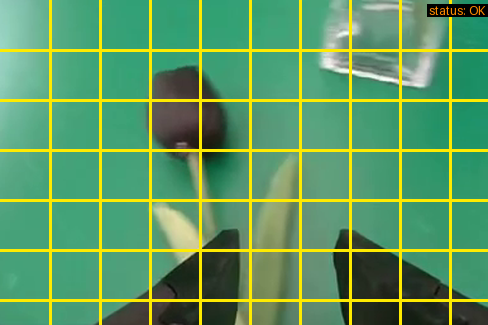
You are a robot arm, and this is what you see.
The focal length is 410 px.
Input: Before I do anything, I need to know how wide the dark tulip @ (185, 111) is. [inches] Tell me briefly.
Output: About 1.3 inches, judging by the image.
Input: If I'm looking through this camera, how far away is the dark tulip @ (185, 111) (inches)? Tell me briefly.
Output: Maybe 6.6 inches.
